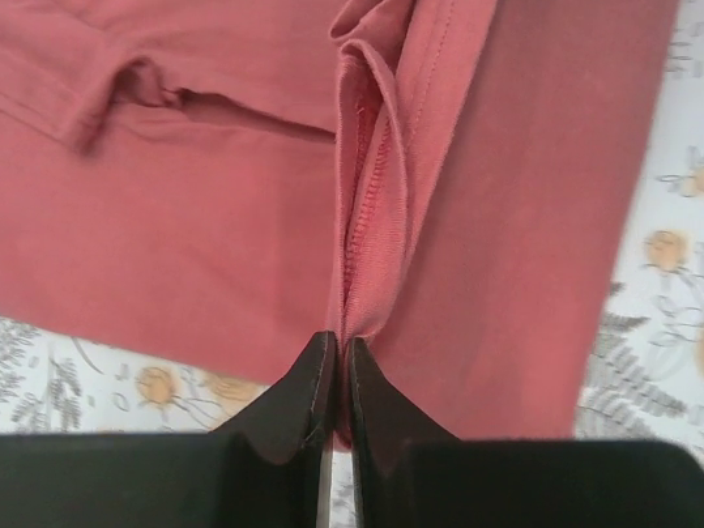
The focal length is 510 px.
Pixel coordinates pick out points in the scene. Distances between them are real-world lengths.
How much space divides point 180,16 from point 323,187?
11.4 cm

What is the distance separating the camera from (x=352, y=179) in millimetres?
152

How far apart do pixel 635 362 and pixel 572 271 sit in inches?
2.09

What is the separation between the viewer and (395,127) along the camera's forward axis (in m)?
0.14

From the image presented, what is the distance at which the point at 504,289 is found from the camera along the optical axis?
0.741ft

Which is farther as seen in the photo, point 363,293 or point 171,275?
point 171,275

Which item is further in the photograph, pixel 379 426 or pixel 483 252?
pixel 483 252

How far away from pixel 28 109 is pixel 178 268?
0.11m

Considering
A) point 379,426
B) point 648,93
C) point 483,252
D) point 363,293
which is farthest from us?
point 648,93

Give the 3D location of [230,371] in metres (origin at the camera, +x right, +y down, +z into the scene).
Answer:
(-0.059, 0.053, 0.247)

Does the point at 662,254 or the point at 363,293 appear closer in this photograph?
the point at 363,293

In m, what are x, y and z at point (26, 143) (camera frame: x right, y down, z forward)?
(-0.166, -0.062, 0.260)

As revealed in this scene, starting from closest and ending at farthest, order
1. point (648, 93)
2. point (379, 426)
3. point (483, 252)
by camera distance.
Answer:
1. point (379, 426)
2. point (483, 252)
3. point (648, 93)

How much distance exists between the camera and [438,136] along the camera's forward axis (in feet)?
0.51

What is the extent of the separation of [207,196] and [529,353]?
17.0 cm

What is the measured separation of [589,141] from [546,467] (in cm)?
23.5

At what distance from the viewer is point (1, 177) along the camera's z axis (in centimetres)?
25.9

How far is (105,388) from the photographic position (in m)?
0.25

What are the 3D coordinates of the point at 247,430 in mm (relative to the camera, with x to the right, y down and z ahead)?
(-16, 26, 79)

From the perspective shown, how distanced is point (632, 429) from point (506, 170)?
0.13 meters

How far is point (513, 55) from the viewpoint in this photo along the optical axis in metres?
0.22

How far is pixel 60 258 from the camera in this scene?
25.5 centimetres

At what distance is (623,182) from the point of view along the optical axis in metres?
0.24
